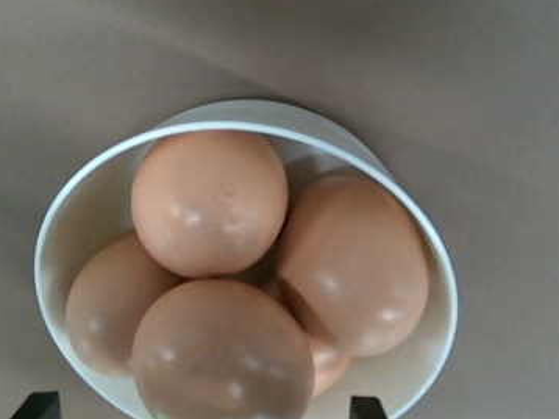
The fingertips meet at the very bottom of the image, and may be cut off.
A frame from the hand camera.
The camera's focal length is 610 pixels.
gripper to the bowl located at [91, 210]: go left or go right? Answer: Left!
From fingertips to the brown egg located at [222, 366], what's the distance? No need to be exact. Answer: 3cm in a straight line.
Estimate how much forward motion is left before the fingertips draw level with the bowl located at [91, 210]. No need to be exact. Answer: About 3cm, forward only.
